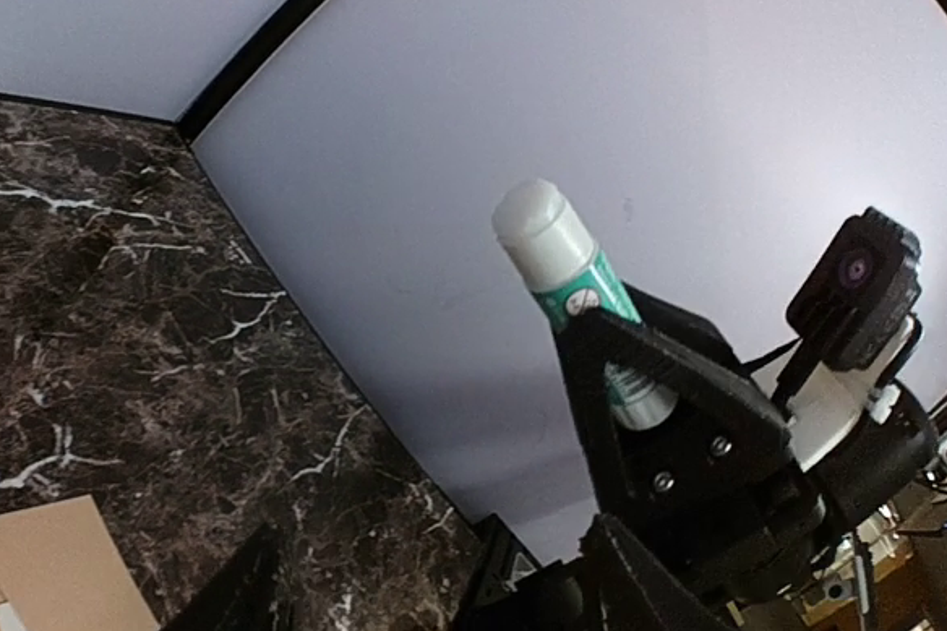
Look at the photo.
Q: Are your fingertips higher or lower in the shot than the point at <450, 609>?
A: Higher.
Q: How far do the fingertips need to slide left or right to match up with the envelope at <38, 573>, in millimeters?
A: Left 229 mm.
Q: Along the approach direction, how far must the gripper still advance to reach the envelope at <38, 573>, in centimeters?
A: Around 7.2 cm.
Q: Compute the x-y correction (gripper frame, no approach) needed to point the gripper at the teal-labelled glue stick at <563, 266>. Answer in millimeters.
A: Right 32 mm / up 27 mm.
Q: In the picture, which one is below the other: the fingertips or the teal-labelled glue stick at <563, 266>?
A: The fingertips.
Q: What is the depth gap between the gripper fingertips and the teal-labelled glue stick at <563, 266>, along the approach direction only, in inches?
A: Around 2.5 in.
